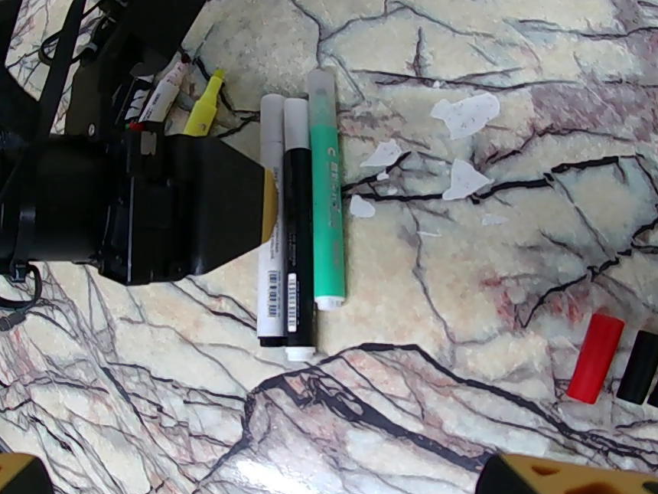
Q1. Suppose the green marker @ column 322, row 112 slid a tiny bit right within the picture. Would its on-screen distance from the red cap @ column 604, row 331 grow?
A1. no

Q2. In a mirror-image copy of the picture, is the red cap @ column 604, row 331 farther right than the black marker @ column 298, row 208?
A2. no

